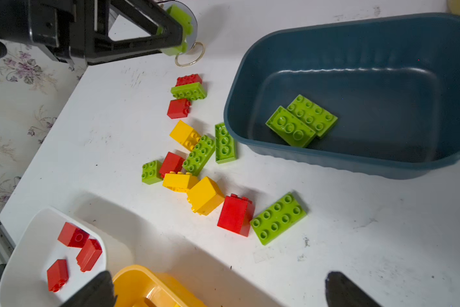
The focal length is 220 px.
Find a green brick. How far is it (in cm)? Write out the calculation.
Position in the image: (281, 215)
Endpoints: (256, 234), (298, 202)
Span in the image = sqrt((298 - 256)^2 + (234 - 202)^2) = 53 px
Physical span ≈ 6.3 cm
Depth = focal length * physical span / span in the image = 220 * 6.3 / 53 = 26.2 cm
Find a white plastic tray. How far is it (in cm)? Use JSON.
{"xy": [26, 303], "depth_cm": 37.7}
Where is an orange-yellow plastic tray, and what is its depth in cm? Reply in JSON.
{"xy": [136, 283], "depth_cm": 29.4}
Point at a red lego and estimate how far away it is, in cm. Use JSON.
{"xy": [238, 208], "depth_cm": 27.1}
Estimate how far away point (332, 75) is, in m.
0.311
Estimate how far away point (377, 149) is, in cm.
25.4
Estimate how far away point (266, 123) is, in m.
0.314
